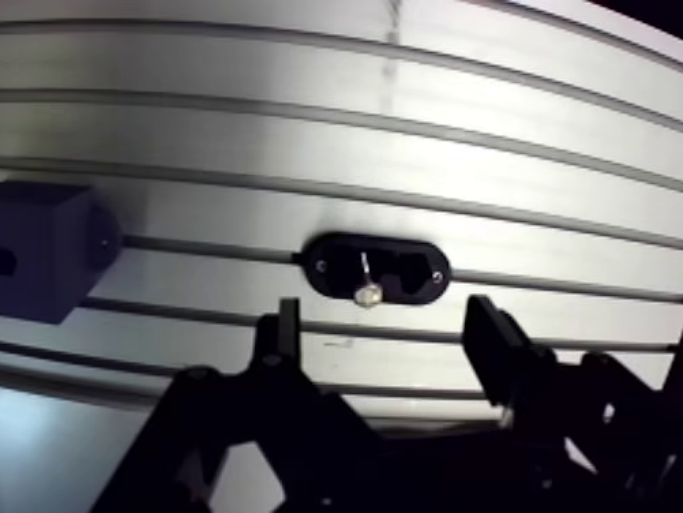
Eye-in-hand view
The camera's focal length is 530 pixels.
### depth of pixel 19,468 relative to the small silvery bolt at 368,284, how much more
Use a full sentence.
From the viewpoint, pixel 19,468 is farther than the small silvery bolt at 368,284 by approximately 5.2 centimetres.

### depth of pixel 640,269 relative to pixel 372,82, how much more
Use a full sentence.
From the viewpoint, pixel 640,269 is farther than pixel 372,82 by approximately 6.5 centimetres.

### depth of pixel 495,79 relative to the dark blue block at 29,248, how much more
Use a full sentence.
From the viewpoint, pixel 495,79 is farther than the dark blue block at 29,248 by approximately 7.6 centimetres.

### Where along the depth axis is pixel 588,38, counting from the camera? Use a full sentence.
In camera coordinates, pixel 588,38 has a depth of 34.2 centimetres.

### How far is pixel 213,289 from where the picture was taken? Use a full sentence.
The range from the camera to pixel 213,289 is 36.2 centimetres.

